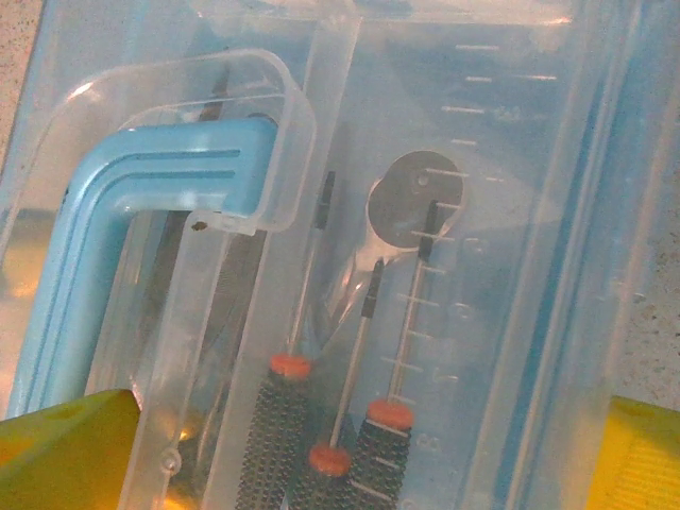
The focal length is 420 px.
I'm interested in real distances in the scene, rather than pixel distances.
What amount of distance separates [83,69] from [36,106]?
47mm

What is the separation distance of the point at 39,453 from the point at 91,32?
30.5cm

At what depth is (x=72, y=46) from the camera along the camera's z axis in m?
0.282

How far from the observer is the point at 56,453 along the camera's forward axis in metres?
0.069

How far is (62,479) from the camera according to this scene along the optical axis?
70 mm

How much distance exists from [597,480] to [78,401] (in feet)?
0.345

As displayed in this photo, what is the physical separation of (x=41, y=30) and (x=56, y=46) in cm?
2.2

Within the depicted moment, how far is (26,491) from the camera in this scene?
0.062 meters

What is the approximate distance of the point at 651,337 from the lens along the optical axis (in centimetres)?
15.5

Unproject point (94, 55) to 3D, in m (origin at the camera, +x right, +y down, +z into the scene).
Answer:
(-0.165, -0.136, 0.274)

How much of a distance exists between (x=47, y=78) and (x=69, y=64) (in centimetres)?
2.2

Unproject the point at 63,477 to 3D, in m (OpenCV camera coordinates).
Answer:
(-0.047, 0.037, 0.070)

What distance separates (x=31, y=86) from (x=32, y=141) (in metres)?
0.043

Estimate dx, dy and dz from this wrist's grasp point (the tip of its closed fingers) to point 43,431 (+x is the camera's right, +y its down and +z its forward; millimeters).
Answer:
(-54, -4, -21)

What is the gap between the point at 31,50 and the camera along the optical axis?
297 millimetres

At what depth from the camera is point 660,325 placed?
154 mm

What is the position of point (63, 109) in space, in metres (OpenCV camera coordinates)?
(-0.184, -0.099, 0.272)

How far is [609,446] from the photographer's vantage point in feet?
0.252

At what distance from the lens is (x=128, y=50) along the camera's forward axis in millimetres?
265
